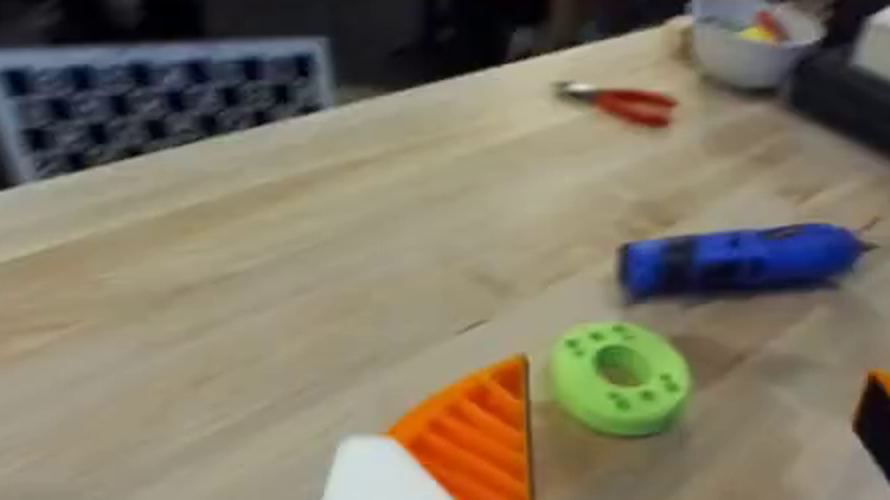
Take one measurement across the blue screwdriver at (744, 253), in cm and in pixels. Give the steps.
Real size ≈ 4.4 cm
Edges: (743, 231), (748, 289)
Size in pixels = √((748 − 743)² + (289 − 231)²) = 58 px
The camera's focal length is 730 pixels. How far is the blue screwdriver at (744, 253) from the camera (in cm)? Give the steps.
Depth = focal length × real size / size in pixels = 730 × 4.4 / 58 = 55.4 cm
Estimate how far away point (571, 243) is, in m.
0.594
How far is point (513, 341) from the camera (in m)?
0.501
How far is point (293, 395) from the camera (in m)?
0.443
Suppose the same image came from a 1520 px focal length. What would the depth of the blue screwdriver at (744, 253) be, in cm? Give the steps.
Depth = focal length × real size / size in pixels = 1520 × 4.4 / 58 = 115.3 cm
